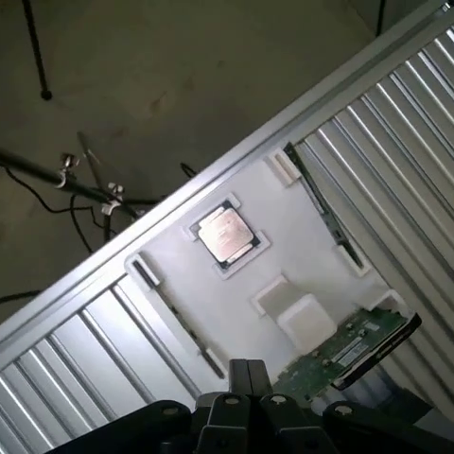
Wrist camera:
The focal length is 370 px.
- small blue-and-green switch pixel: no small blue-and-green switch in view
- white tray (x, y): x=288, y=237
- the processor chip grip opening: 4.5 cm
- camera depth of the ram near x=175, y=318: 34.1 cm
